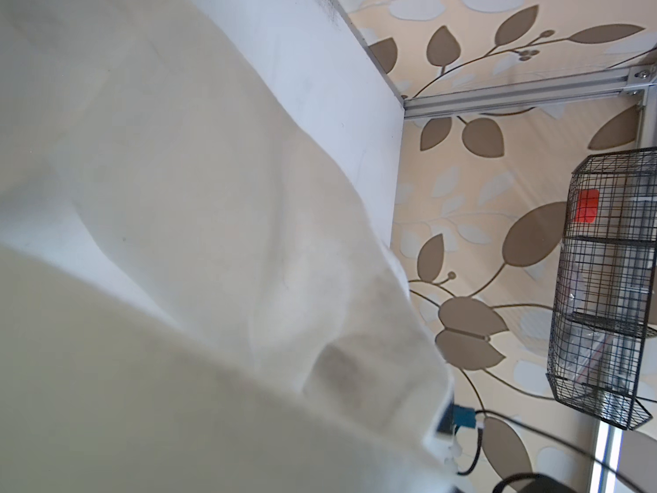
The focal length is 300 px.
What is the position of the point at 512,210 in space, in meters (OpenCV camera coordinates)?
(0.374, -0.068, 0.632)

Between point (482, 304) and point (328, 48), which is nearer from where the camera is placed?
point (328, 48)

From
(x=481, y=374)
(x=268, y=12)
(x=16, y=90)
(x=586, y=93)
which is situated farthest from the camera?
(x=481, y=374)

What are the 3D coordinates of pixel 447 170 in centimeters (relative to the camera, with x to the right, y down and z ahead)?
(26.7, -16.1, 69.4)

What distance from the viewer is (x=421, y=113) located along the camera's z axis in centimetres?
70.1

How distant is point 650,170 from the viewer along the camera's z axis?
50.6 cm

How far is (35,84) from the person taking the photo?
142 millimetres

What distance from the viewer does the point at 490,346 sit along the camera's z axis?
0.65 meters

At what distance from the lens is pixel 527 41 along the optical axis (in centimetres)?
48.0

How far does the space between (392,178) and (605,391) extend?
0.49 metres

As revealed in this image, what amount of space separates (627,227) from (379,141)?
16.93 inches

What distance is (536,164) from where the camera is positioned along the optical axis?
0.61 meters

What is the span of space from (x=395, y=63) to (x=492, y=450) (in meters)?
0.76

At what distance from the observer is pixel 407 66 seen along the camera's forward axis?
0.56 metres

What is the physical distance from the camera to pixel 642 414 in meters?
0.50

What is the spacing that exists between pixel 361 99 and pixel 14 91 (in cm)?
41.3

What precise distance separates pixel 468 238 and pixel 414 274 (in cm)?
13.8

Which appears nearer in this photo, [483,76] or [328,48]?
[328,48]

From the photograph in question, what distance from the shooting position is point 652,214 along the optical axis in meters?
0.51

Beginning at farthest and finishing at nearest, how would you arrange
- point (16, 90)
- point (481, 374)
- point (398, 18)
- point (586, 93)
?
point (481, 374) → point (586, 93) → point (398, 18) → point (16, 90)

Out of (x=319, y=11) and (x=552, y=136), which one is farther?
(x=552, y=136)

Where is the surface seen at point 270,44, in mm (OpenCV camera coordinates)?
(-57, -184, 286)

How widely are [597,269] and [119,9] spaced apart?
718 millimetres
